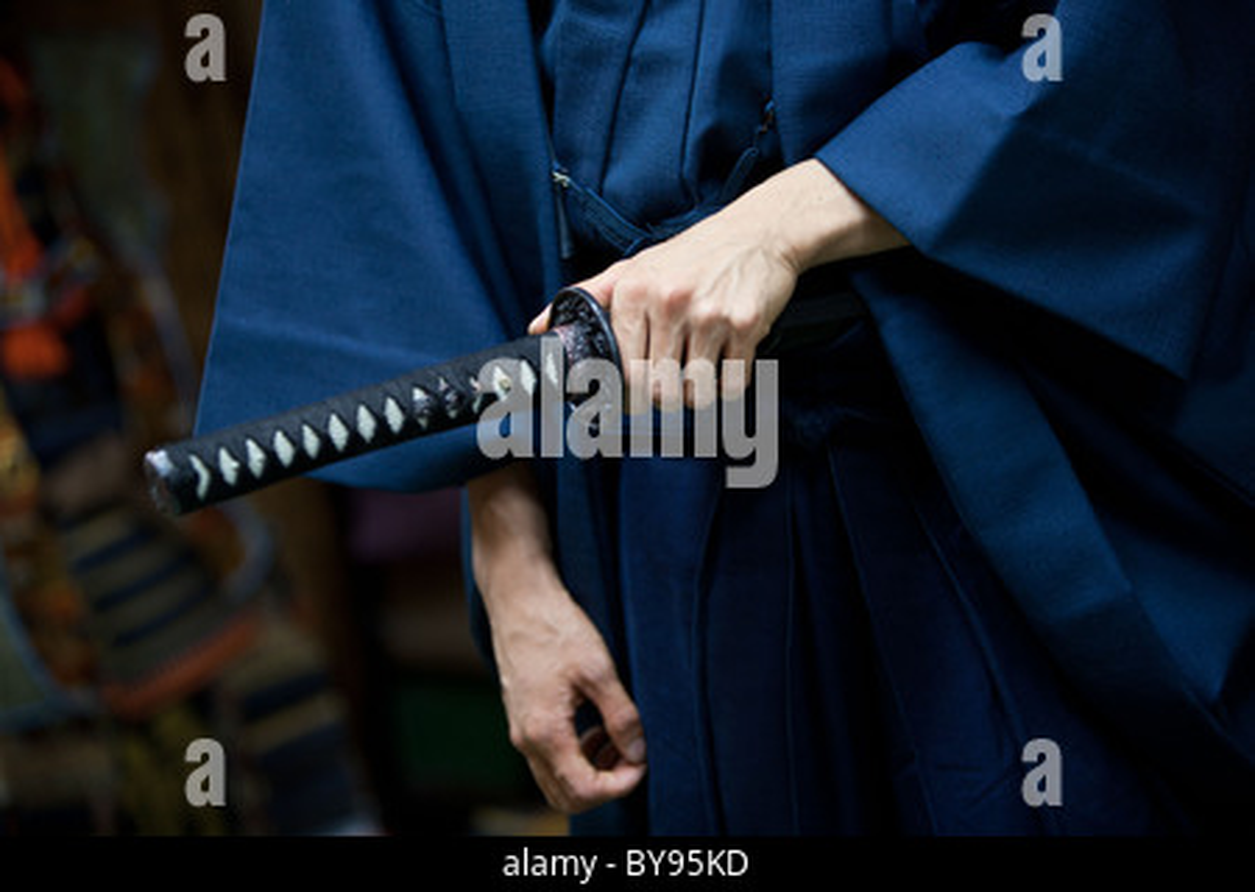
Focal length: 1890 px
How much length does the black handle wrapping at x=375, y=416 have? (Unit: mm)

245 mm

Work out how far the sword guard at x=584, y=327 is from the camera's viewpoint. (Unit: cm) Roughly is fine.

99 cm

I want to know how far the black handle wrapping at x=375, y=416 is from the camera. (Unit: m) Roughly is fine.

0.95 m

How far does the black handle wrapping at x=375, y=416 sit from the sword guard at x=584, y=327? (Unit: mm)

121 mm

